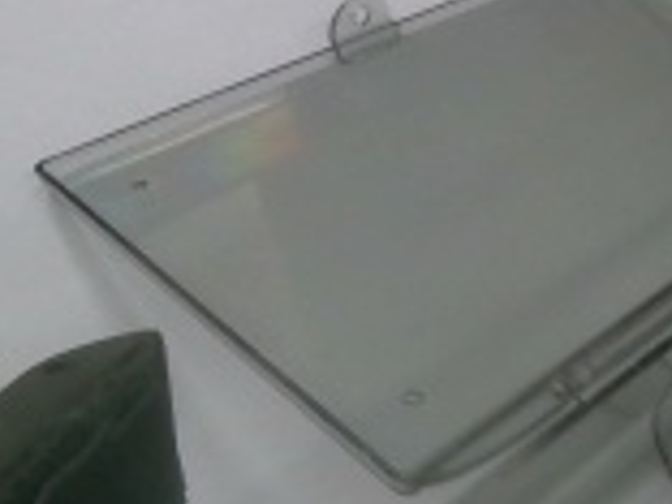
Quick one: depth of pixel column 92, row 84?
roughly 24.1 centimeters
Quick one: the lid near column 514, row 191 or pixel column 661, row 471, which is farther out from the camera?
the lid near column 514, row 191
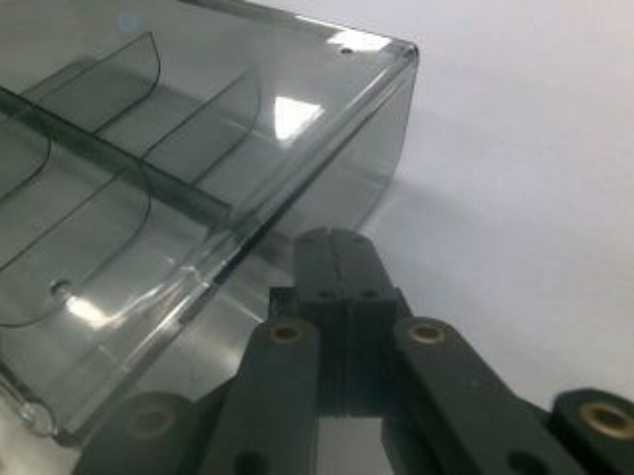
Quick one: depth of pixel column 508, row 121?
roughly 17.3 centimeters
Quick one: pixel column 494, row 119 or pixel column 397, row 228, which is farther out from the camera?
pixel column 494, row 119
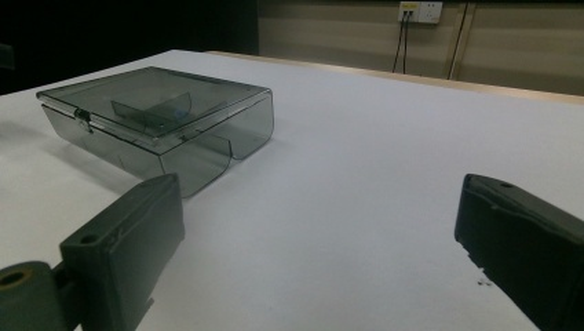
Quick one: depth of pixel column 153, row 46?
roughly 94.0 centimeters
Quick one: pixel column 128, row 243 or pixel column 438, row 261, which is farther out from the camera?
pixel column 438, row 261
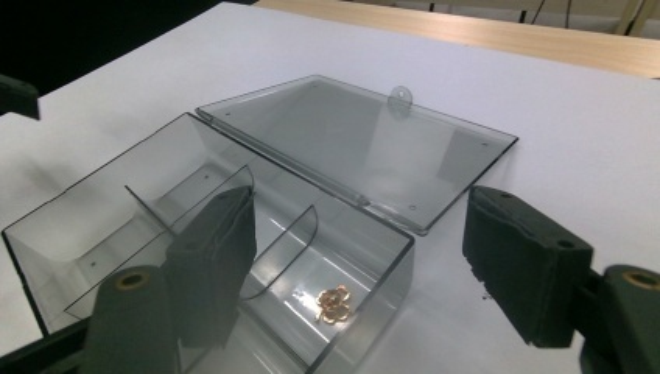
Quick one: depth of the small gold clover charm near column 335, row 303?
roughly 16.8 centimeters
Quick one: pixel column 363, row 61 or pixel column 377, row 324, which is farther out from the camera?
pixel column 363, row 61
